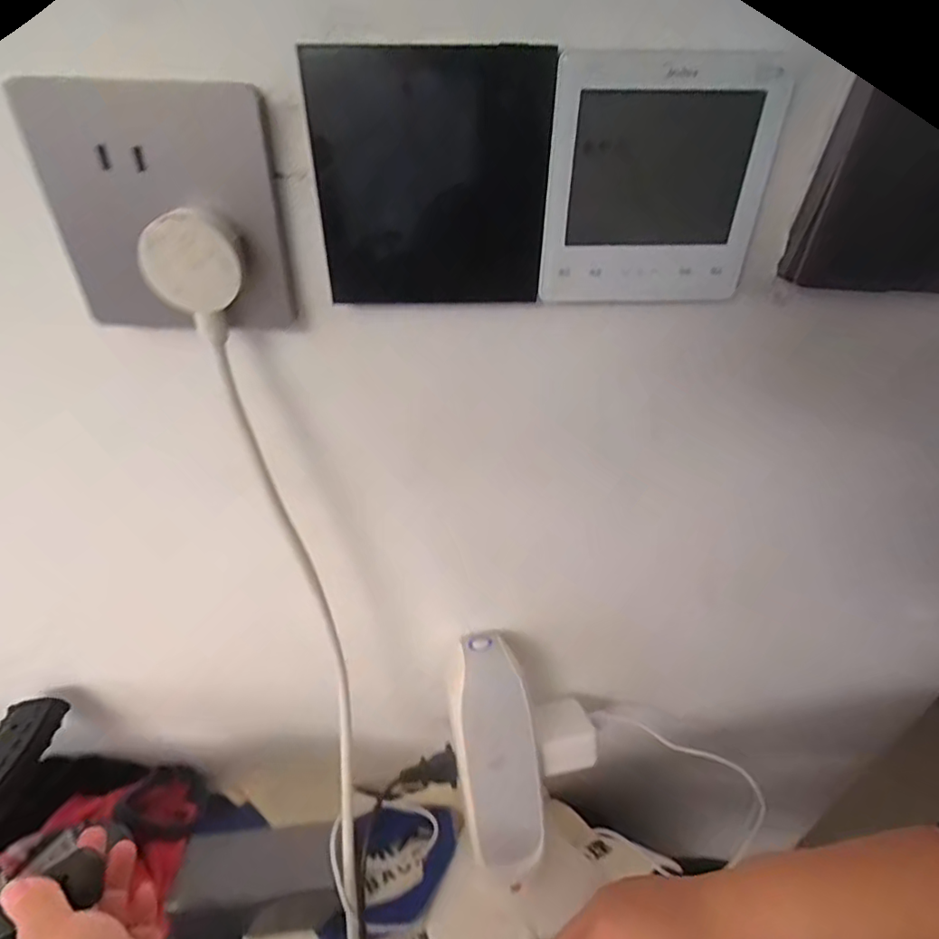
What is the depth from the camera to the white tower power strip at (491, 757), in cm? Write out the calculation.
Opposite edges: (478, 632), (515, 881)
Physical size across the line of sight ~ 17.7 cm
Apparent size = sqrt((515 - 478)**2 + (881 - 632)**2) = 252 px
Focal length ~ 550 px
Distance = focal length * physical size / apparent size = 550 * 17.7 / 252 = 38.6 cm
